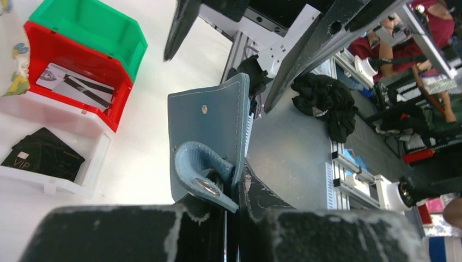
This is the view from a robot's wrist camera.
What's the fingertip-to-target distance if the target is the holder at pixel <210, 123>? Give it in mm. Roughly 34 millimeters.
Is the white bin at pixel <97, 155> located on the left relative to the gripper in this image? Yes.
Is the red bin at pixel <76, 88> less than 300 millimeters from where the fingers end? No.
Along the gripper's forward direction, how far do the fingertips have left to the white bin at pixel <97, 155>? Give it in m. Roughly 0.137 meters.
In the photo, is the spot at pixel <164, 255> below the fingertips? Yes.
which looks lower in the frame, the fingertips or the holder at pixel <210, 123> The fingertips.
